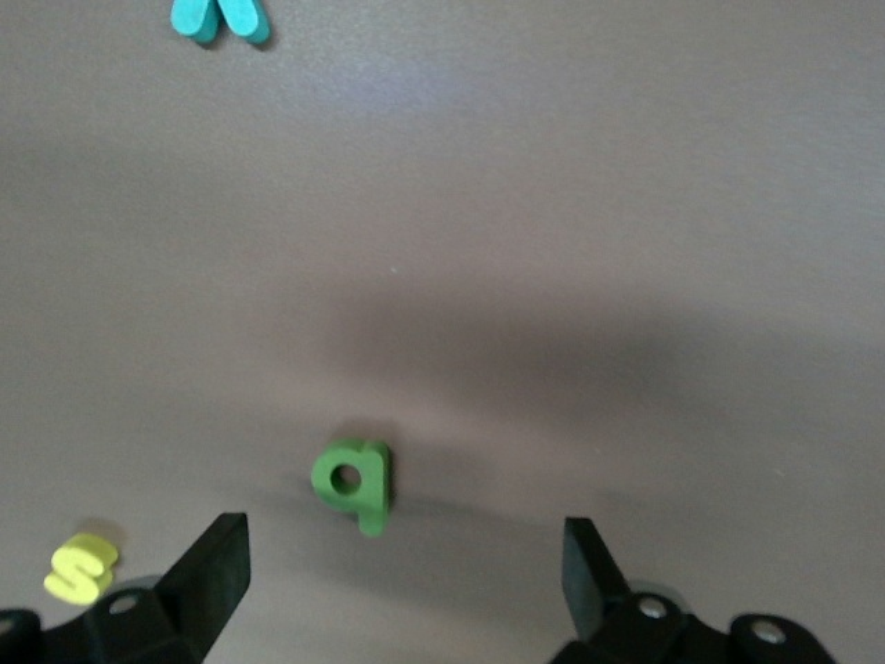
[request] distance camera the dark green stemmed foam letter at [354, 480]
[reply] around 18.1 cm
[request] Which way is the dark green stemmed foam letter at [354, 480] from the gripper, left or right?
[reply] left
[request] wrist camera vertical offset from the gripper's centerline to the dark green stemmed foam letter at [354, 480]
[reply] 0.8 cm up
